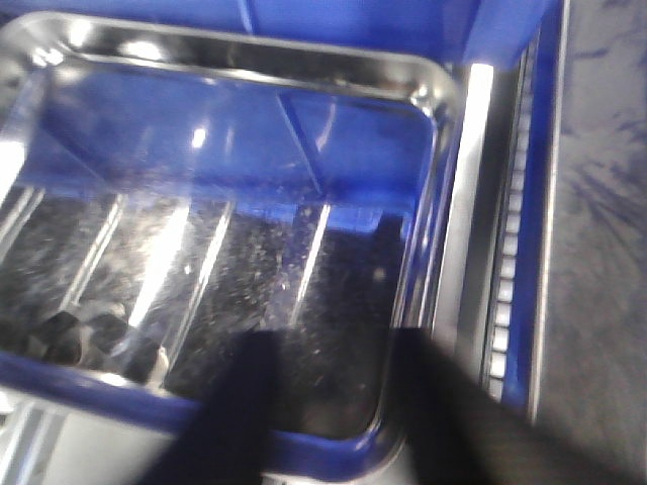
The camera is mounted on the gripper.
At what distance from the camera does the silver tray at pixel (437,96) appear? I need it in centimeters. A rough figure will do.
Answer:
Roughly 26 cm
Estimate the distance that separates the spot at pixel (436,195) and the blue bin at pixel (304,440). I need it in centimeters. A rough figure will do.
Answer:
Roughly 13 cm
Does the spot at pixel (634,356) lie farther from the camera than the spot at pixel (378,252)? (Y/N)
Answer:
N
